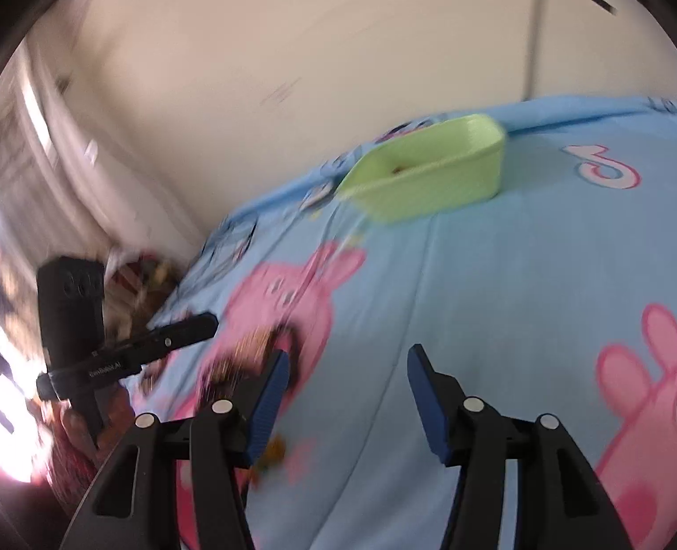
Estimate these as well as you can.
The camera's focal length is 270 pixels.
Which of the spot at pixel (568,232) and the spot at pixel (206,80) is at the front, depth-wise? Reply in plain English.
The spot at pixel (568,232) is closer to the camera.
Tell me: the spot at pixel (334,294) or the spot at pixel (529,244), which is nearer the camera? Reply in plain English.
Looks like the spot at pixel (529,244).
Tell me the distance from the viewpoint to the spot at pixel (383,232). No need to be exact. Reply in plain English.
Approximately 272 mm.
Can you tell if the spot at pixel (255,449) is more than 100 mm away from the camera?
No.
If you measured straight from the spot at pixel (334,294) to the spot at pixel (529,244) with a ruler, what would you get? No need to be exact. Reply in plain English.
166 mm or so.
